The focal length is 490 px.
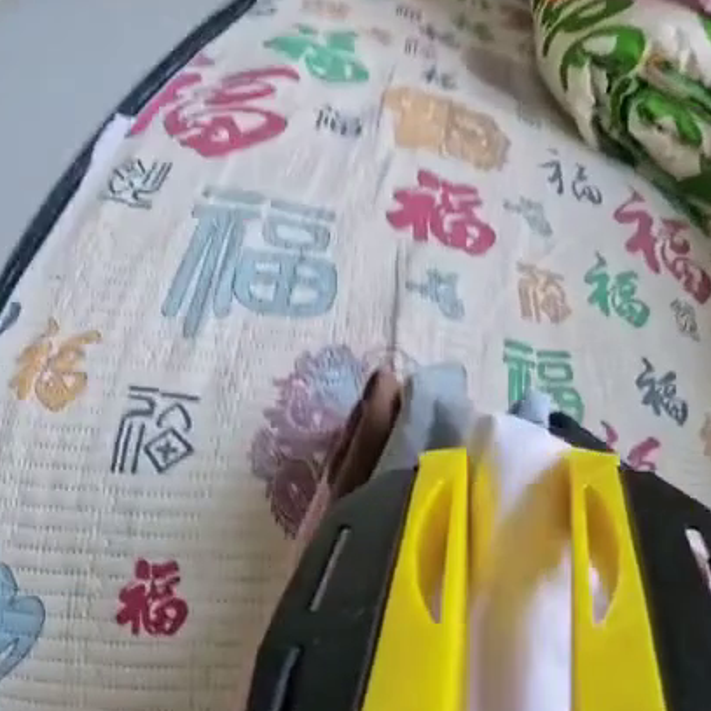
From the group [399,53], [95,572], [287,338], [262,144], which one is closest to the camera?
[95,572]

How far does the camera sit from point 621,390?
25.66 inches

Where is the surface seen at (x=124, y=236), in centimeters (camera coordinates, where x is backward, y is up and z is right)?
(-59.5, 15.1, -28.6)

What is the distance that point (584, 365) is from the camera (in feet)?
2.16

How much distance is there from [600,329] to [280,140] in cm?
57.4

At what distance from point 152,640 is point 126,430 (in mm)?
196

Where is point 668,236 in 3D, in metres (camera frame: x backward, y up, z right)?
(-0.933, 0.300, 0.659)

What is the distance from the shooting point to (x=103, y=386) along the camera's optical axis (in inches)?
19.43

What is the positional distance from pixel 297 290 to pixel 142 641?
40.7 cm

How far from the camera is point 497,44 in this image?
4.022 feet

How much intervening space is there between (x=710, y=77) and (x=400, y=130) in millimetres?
694

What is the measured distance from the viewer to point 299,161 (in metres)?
0.73

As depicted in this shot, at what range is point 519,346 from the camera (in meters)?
0.64

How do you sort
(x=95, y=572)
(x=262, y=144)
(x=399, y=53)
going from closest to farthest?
(x=95, y=572)
(x=262, y=144)
(x=399, y=53)

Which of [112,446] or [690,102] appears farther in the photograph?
[690,102]

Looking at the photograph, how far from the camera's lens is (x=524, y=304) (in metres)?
0.69

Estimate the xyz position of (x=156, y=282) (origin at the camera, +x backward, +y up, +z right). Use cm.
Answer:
(-57.1, 9.0, -23.1)

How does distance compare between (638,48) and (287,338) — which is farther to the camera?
(638,48)

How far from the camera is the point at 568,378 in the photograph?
2.094 ft

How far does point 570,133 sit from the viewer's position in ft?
3.44

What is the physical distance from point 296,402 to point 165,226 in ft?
0.95

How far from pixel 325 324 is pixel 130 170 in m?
0.36

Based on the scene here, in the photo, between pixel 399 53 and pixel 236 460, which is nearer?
pixel 236 460
